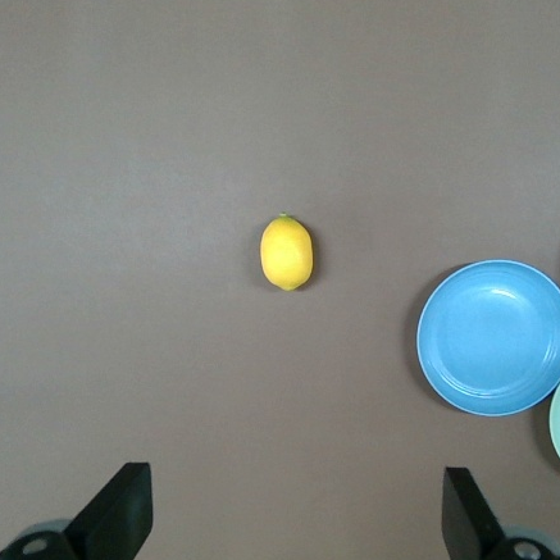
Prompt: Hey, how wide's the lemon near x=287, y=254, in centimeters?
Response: 6.0 centimeters

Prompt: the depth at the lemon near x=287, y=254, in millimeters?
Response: 579 millimeters

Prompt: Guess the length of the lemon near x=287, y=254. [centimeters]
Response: 9.1 centimeters

